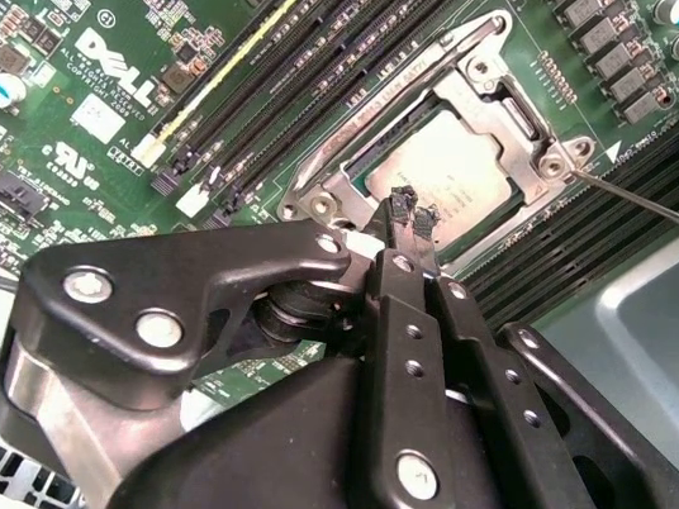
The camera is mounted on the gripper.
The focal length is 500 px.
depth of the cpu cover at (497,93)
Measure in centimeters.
About 16.6 cm.
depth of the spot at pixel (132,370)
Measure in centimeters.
About 6.8 cm.
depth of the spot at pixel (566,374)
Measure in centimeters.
About 11.1 cm.
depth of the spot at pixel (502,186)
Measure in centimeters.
About 17.7 cm.
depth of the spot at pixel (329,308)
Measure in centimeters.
About 11.7 cm.
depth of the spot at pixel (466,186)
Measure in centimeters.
About 17.6 cm.
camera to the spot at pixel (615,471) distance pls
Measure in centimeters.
About 9.6 cm.
